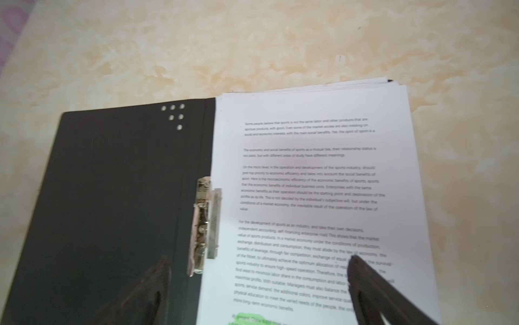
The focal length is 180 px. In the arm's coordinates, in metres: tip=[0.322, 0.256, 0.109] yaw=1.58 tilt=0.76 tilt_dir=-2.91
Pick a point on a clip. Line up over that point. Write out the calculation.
Clip: at (202, 225)
Spot straight below the gripper: (275, 241)
Offset right in the image ≈ -0.083 m
Offset up in the image ≈ 0.015 m
Image right, in the arm's axes = (cos(yaw), sin(yaw)) = (cos(1.58), sin(1.58)) = (-0.009, 1.000)
Image up, in the arm's axes = (-sin(yaw), cos(yaw)) = (-1.000, -0.009)
Move = offset right × image right + offset up × image up = -0.083 × (-0.009, 1.000) + 0.015 × (-1.000, -0.009) = (-0.014, -0.083) m
New position = tip + move = (0.322, 0.256) + (-0.014, -0.083) = (0.308, 0.173) m
Length of the move = √((-0.014)² + (-0.083)²) = 0.084 m
Lined up before the move (within 0.02 m)? 0.084 ≥ 0.02, so no
